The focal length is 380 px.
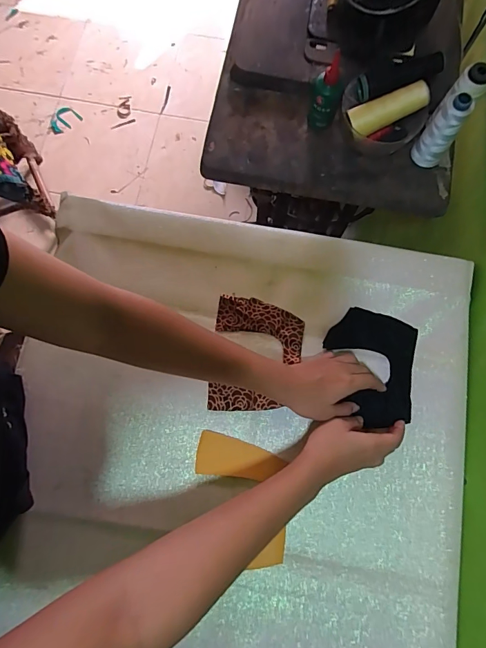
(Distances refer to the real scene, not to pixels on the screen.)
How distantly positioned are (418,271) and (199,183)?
1102 millimetres

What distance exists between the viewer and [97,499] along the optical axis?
1.586ft

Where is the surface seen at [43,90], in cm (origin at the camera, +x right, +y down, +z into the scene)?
(-78.6, -91.9, 151.7)

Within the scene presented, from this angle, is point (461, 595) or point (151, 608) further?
point (461, 595)

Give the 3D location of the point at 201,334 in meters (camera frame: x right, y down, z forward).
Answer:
(-0.042, 0.011, 0.390)

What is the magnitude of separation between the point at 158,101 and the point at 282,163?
1194mm

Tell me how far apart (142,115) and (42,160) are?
423mm

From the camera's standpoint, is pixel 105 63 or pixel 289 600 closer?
pixel 289 600

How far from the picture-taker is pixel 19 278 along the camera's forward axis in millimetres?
276

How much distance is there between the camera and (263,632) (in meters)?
0.450

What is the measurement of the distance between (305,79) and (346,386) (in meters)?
0.504

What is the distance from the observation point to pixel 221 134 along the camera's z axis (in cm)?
62.5

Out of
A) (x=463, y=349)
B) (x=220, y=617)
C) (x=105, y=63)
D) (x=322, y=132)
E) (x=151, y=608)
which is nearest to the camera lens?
(x=151, y=608)

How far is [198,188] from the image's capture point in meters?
1.454

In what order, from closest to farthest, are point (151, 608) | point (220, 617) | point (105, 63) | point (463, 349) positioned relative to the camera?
1. point (151, 608)
2. point (220, 617)
3. point (463, 349)
4. point (105, 63)

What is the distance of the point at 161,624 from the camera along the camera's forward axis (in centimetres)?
28.6

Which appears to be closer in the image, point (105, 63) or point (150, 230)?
point (150, 230)

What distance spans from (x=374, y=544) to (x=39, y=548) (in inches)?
15.98

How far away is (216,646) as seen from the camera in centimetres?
44.7

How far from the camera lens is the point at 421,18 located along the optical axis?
0.569 metres

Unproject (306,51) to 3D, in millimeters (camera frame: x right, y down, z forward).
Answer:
(106, -453, 640)

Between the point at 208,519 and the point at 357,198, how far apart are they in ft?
1.644

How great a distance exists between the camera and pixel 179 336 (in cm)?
37.9
